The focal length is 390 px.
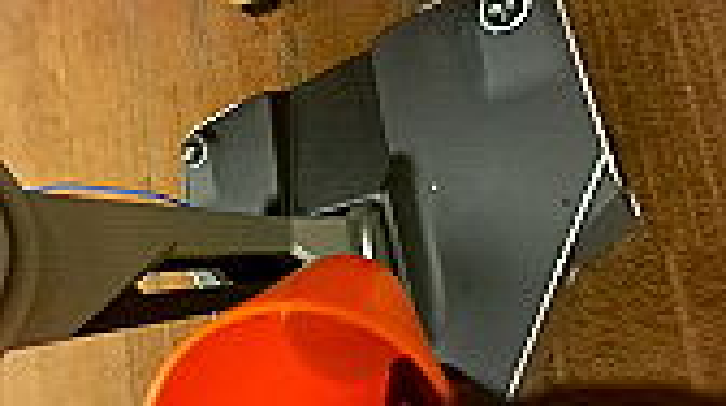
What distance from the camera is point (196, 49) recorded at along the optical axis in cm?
111.9

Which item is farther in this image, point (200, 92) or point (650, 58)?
point (200, 92)

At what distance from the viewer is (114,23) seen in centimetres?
133.9

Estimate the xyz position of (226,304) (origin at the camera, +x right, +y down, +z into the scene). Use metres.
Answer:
(-0.099, 0.075, 0.285)

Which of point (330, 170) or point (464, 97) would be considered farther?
point (330, 170)

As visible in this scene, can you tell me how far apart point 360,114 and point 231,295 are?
356mm

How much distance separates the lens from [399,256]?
17.50 inches

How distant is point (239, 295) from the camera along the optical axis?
29.6cm

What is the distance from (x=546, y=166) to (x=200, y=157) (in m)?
0.554

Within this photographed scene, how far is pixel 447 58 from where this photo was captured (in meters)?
0.472

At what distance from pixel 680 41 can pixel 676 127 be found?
5.20 inches

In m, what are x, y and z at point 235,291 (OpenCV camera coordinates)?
(-0.096, 0.067, 0.295)

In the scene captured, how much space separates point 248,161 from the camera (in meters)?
0.632

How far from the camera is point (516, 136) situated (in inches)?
16.73

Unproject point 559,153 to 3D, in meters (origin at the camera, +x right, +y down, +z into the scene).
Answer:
(0.203, -0.051, 0.400)

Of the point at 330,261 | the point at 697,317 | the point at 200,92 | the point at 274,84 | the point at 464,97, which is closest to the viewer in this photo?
the point at 330,261

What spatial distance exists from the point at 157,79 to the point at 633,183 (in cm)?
126.9

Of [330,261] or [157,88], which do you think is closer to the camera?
[330,261]

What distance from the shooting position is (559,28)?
41.1 centimetres

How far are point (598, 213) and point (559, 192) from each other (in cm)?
4.2

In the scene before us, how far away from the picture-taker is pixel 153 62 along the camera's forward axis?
1221mm

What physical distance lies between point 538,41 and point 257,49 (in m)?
0.772

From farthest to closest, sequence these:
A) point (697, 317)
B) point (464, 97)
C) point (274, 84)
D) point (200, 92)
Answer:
point (200, 92)
point (274, 84)
point (697, 317)
point (464, 97)
